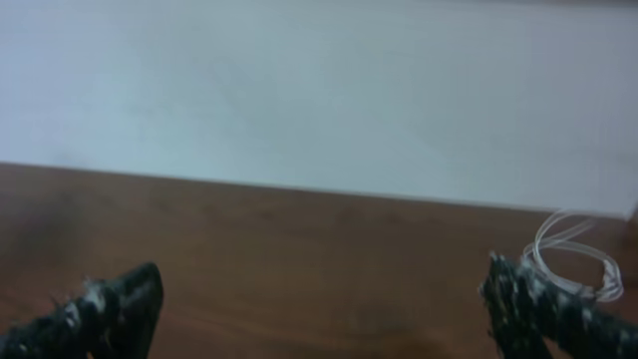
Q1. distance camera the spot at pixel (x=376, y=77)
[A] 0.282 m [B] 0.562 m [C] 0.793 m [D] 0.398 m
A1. B

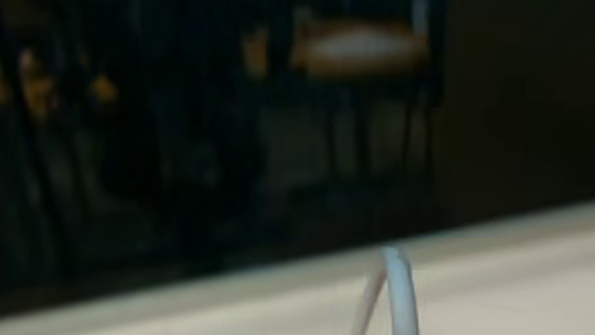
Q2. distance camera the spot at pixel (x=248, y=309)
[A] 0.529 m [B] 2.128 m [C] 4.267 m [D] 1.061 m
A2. A

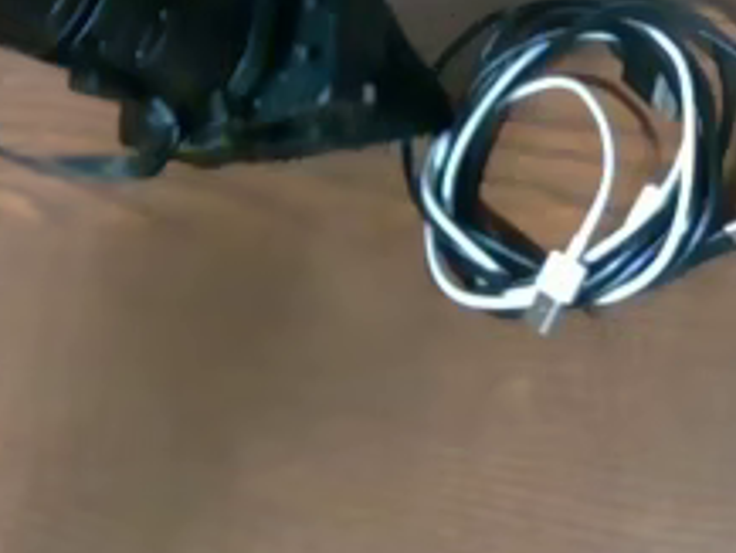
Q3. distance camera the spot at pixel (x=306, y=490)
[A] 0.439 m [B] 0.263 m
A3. A

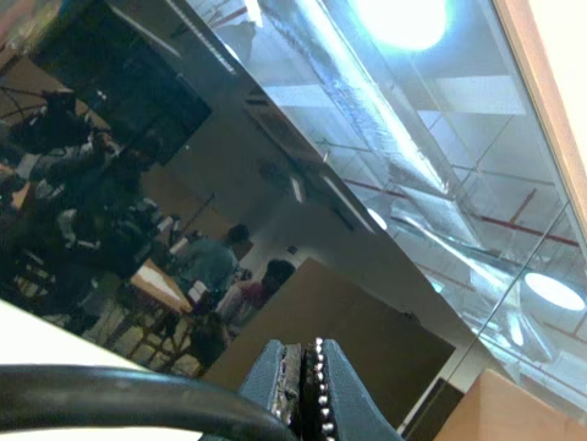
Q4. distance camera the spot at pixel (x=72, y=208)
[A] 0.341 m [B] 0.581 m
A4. B

